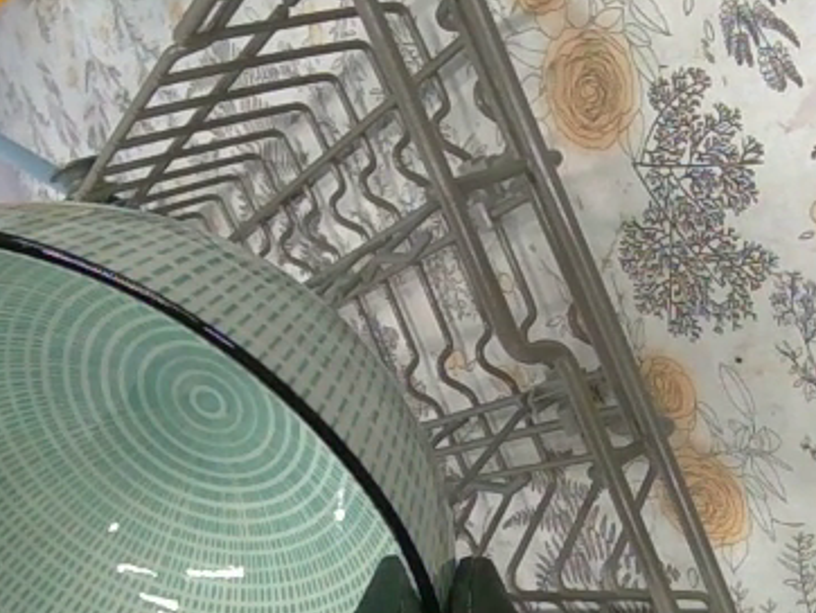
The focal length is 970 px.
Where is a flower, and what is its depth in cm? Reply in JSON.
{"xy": [587, 59], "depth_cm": 31.3}
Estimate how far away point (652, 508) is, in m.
0.37
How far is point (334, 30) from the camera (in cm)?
40.2
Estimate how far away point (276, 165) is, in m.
0.48
